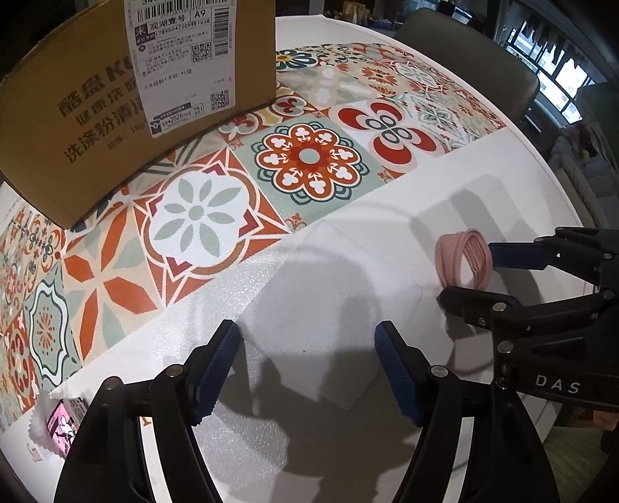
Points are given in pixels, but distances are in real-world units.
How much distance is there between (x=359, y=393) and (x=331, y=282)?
0.064 meters

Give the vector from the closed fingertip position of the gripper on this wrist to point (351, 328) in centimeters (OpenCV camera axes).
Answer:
(2.4, 0.0, -0.8)

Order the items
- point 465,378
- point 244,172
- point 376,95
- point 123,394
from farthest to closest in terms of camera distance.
point 376,95, point 244,172, point 465,378, point 123,394

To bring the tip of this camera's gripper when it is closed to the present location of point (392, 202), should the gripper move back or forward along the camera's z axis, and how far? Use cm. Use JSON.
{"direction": "forward", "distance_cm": 2.2}

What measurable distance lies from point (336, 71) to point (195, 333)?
31.1cm

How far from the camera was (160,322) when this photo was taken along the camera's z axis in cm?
11.5

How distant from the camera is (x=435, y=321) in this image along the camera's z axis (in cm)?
12.6

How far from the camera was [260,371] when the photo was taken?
112 mm

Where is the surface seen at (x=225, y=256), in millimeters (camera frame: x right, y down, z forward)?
(-47, -4, 132)

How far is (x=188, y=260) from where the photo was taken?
130mm

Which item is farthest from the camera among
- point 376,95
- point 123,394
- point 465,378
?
point 376,95

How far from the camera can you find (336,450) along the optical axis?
0.321 ft

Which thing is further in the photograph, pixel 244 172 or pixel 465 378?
pixel 244 172

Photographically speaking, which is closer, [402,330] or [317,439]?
[317,439]

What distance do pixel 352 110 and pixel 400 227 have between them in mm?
131

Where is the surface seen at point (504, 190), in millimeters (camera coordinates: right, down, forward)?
(205, -75, 175)

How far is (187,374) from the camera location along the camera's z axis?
71 mm

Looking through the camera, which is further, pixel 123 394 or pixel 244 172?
pixel 244 172

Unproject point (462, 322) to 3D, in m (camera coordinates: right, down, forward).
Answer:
(0.100, 0.038, 0.126)

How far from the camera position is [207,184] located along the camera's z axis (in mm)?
149

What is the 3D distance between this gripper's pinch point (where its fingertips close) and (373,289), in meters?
0.043

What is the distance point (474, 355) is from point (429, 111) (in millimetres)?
254

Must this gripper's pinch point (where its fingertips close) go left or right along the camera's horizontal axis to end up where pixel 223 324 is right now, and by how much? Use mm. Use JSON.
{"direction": "left", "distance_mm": 40}

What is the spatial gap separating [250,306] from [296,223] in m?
0.056

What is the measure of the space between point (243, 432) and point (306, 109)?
247 millimetres

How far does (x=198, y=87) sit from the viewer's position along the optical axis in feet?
0.406

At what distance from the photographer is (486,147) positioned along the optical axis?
7.84 inches
